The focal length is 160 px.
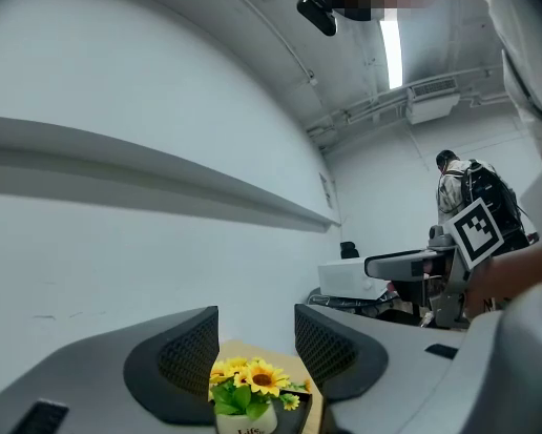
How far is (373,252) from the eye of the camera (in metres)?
2.546

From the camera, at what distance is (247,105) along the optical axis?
1.084m

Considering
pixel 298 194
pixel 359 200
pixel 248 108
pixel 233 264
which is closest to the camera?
pixel 233 264

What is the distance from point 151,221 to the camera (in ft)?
1.629

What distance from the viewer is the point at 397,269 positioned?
16.0 centimetres

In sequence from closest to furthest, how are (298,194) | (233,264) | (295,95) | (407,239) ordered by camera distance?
(233,264) → (298,194) → (295,95) → (407,239)

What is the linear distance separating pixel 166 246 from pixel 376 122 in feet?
13.051

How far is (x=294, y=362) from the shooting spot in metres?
0.429

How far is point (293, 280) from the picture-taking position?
1.232 meters

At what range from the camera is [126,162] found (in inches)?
16.44

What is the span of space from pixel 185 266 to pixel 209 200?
34.3cm

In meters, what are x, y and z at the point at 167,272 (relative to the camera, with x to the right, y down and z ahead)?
(-0.382, 0.204, 0.495)

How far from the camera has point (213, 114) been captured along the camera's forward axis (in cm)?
72.7

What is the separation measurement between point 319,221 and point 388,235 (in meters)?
1.423

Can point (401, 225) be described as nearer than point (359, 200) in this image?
Yes

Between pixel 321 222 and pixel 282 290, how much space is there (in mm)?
1442

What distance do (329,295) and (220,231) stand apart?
95.6 centimetres

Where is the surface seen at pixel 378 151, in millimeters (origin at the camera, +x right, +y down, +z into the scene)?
(2126, -1301, 2719)

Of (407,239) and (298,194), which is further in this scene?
(407,239)

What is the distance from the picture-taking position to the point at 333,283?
1.087 meters

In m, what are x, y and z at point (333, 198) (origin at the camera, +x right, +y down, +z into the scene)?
(1.148, -0.353, 2.820)

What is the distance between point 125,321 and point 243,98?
1.481 metres

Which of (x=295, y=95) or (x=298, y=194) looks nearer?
(x=298, y=194)
